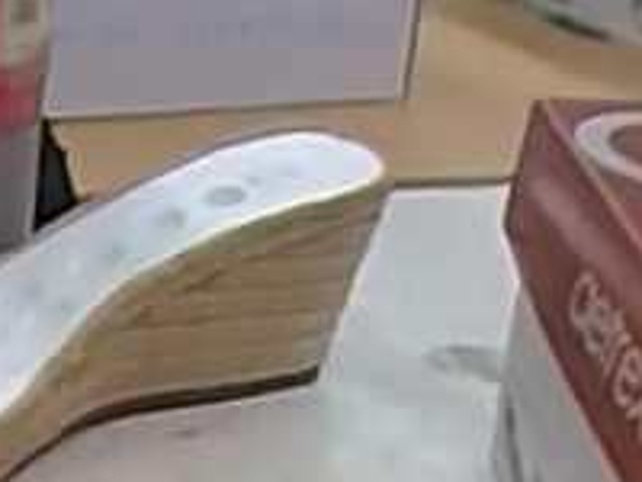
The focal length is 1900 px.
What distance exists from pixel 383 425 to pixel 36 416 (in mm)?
119

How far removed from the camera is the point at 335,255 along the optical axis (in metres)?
0.554

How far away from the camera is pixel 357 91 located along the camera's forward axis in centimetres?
83.6

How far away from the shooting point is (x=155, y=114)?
31.37 inches

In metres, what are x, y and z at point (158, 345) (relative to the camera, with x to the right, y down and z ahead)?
(-0.045, 0.029, 0.534)

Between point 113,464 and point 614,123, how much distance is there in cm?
16.3

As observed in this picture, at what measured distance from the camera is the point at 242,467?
1.717ft

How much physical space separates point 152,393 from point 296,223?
2.54 inches

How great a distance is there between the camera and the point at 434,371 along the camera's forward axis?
59.8cm

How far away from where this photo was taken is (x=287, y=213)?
1.753 feet

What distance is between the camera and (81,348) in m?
0.509

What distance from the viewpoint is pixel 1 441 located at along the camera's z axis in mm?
476

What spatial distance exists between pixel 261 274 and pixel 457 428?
77 mm

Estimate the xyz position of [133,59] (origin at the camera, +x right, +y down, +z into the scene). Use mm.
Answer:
(-77, -75, 779)

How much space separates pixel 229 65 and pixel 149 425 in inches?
11.19

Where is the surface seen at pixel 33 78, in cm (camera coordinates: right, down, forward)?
(-8.3, -4.7, 54.8)

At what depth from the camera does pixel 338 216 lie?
54.5 centimetres
